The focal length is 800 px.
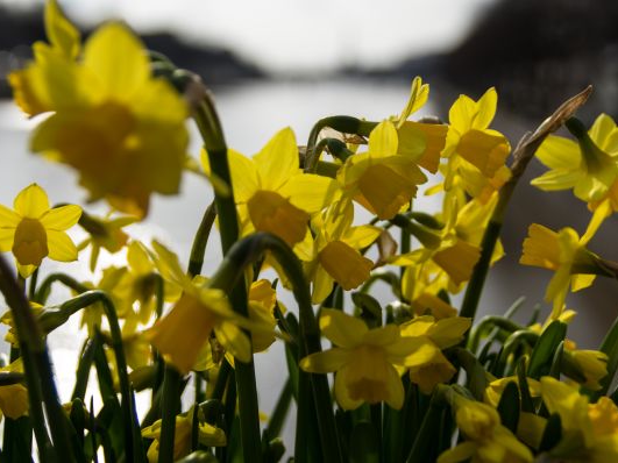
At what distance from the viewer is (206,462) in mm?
435

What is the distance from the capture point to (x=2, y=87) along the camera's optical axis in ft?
96.1

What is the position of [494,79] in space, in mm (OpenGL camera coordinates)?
(5869, 4818, -25445)

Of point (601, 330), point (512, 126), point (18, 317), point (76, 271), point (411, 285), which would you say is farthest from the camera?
point (512, 126)

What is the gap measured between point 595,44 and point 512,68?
7959 mm

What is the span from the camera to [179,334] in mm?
419

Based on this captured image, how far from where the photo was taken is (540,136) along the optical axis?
60cm

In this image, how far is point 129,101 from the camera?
34 centimetres

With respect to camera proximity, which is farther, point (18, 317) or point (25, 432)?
point (25, 432)

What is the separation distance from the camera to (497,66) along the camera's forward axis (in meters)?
23.6

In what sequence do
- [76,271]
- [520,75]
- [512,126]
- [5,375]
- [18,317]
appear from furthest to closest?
[520,75]
[512,126]
[76,271]
[5,375]
[18,317]

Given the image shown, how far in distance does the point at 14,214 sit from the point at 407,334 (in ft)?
1.12

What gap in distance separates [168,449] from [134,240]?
0.16m

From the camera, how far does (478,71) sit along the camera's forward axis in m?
28.1

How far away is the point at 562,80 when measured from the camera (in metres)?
15.7

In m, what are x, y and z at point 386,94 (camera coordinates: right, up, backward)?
(3.34, 5.85, -34.30)

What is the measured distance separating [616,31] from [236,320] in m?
13.2

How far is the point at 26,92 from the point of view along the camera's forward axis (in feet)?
1.14

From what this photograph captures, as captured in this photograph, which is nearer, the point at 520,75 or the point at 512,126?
the point at 512,126

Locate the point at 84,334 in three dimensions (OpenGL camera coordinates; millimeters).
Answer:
(-701, -321, -2495)

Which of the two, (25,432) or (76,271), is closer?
(25,432)

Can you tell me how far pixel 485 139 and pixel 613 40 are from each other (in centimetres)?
1291

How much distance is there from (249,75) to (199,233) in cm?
7063
